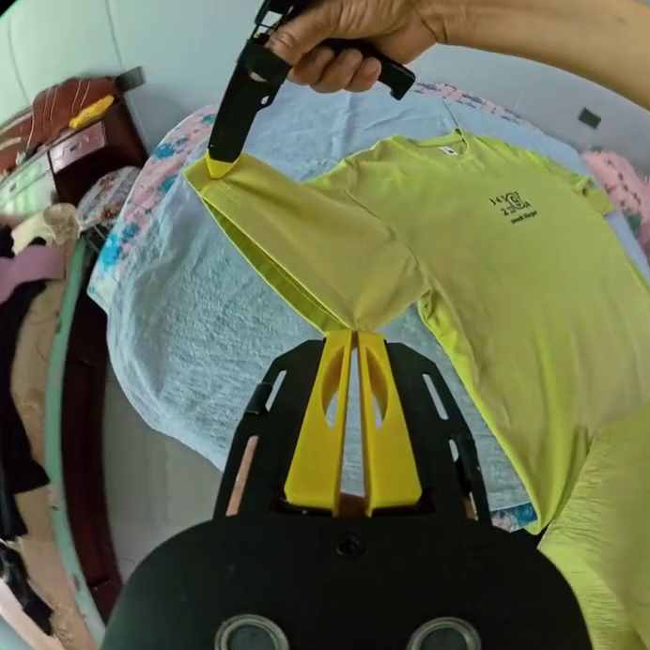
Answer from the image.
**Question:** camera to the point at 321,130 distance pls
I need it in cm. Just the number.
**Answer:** 48.2

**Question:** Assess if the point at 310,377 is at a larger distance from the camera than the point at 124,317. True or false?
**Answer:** False

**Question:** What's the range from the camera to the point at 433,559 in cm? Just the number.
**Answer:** 3.8

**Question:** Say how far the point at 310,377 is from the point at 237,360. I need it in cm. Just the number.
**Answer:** 21.1

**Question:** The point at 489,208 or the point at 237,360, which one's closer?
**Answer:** point at 237,360

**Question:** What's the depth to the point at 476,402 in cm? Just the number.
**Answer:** 24.9

